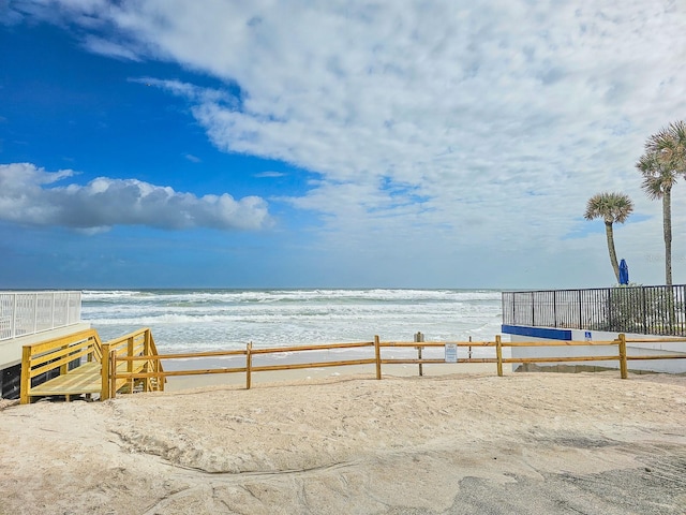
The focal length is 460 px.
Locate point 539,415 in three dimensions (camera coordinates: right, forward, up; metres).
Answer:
(3.33, 7.75, -2.68)

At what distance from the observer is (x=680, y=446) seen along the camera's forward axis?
6.26 m

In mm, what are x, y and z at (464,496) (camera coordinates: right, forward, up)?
(1271, 4781, -2491)

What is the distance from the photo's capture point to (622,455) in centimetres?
592

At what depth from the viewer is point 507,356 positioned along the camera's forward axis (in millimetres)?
18812

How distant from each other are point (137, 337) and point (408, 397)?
8.14 meters

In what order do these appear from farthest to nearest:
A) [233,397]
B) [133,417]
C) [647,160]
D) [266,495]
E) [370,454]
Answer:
1. [647,160]
2. [233,397]
3. [133,417]
4. [370,454]
5. [266,495]

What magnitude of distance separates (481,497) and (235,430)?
12.6ft

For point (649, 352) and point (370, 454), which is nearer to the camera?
point (370, 454)

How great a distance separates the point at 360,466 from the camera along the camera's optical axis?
573 cm

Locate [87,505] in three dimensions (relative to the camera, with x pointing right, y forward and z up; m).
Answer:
(-2.63, 4.71, -2.56)

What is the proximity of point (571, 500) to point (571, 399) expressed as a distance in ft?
14.8

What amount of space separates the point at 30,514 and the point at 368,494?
11.1 ft

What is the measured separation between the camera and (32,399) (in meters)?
9.76

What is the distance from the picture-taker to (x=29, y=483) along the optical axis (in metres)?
5.19

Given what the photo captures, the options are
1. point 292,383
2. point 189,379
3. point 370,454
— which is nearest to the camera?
point 370,454

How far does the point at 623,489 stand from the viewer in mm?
4836

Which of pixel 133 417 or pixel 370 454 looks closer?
pixel 370 454

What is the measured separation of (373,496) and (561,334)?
11794mm

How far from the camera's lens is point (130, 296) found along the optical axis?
209 feet

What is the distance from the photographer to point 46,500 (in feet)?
15.8

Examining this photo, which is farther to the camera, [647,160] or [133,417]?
[647,160]

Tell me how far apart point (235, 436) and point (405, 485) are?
285 centimetres
